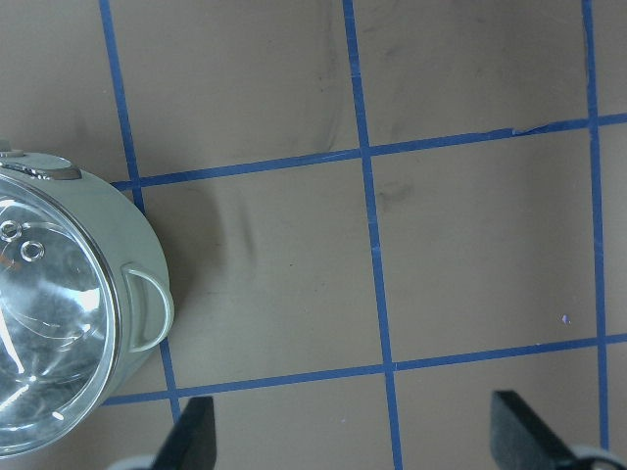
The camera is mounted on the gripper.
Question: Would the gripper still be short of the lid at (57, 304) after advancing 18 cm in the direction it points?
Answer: Yes.

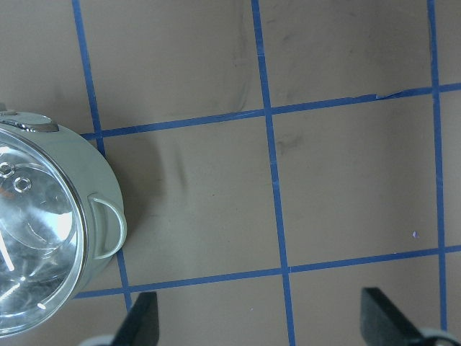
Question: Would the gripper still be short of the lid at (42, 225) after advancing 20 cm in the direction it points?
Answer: Yes.

